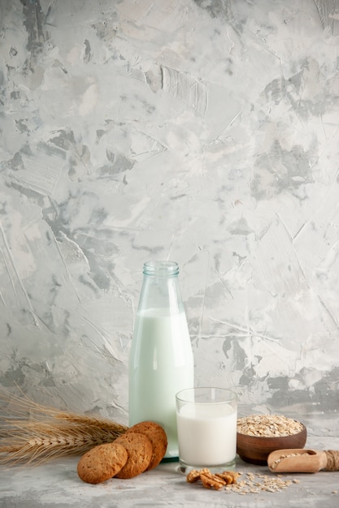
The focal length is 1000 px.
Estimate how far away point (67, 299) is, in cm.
127.4
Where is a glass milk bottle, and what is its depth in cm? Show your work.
Location: (159, 350)
Opposite edges: (161, 261), (166, 458)
Size in pixels = sqrt((166 - 161)^2 + (458 - 261)^2) = 197 px
Actual size: about 23.3 cm
Depth = focal length * actual size / size in pixels = 1000 * 23.3 / 197 = 118.3 cm
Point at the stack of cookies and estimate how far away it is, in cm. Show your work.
Location: (125, 454)
Opposite edges: (79, 475), (166, 436)
Size in pixels = sqrt((166 - 79)^2 + (475 - 436)^2) = 95 px
Actual size: about 10.7 cm
Depth = focal length * actual size / size in pixels = 1000 * 10.7 / 95 = 112.6 cm
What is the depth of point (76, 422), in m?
1.21
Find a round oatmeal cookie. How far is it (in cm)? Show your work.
Location: (102, 462)
Opposite edges: (79, 475), (125, 449)
Size in pixels = sqrt((125 - 79)^2 + (475 - 449)^2) = 53 px
Actual size: about 6.0 cm
Depth = focal length * actual size / size in pixels = 1000 * 6.0 / 53 = 113.2 cm
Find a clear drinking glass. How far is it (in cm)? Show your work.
Location: (206, 428)
Opposite edges: (206, 387), (210, 470)
Size in pixels = sqrt((210 - 206)^2 + (470 - 387)^2) = 83 px
Actual size: about 9.5 cm
Depth = focal length * actual size / size in pixels = 1000 * 9.5 / 83 = 114.5 cm
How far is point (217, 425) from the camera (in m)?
1.14
